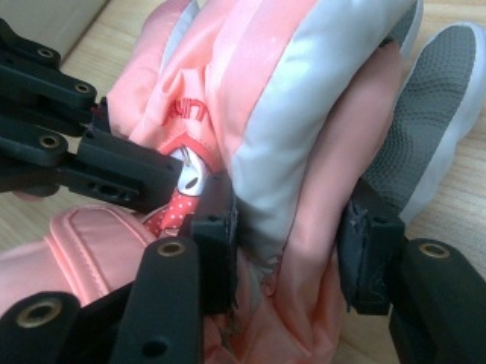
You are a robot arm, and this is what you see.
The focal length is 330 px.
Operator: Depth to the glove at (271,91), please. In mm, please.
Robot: Approx. 70 mm.
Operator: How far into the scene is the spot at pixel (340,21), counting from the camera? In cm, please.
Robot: Approx. 6.3 cm.
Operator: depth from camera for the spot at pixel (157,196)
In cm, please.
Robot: Approx. 9.7 cm.
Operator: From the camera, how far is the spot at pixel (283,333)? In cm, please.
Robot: Approx. 8.6 cm.
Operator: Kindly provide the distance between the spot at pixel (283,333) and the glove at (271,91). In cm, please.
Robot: Approx. 6.1 cm.
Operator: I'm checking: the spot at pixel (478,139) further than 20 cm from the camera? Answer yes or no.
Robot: No.
